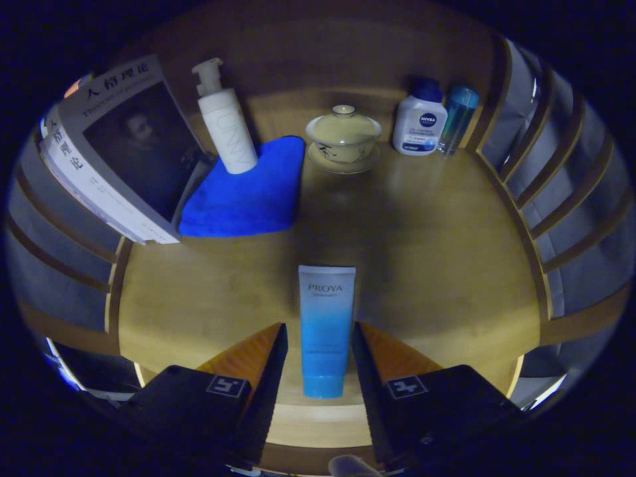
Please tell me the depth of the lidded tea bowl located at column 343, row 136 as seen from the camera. The camera is 7.2 inches from the lidded tea bowl located at column 343, row 136.
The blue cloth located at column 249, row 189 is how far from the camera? 8.5 inches or so.
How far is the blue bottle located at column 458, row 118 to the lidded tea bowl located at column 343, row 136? Close to 6.4 inches.
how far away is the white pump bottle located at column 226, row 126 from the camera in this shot Its depth is about 7.4 inches.
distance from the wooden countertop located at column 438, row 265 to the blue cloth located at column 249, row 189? Best guess: 8.2 inches.
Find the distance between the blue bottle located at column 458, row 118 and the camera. Its depth is about 7.0 inches.
